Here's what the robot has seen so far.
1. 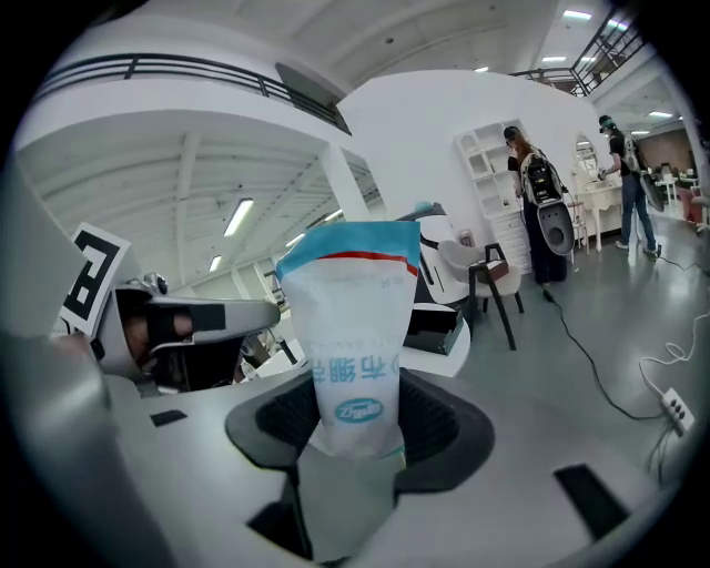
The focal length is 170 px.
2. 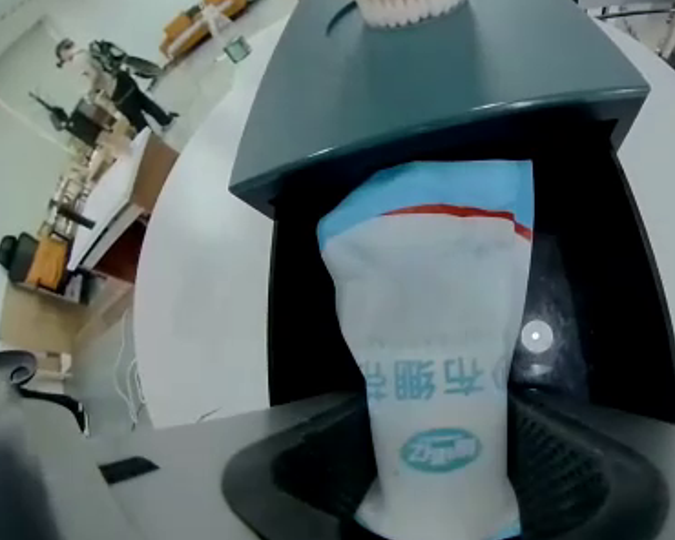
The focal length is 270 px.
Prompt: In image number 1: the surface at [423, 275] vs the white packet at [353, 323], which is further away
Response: the surface at [423, 275]

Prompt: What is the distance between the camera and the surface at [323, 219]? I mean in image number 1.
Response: 20.3 ft

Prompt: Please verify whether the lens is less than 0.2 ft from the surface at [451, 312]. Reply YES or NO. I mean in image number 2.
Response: NO

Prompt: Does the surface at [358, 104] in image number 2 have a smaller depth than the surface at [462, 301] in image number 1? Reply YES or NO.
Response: YES

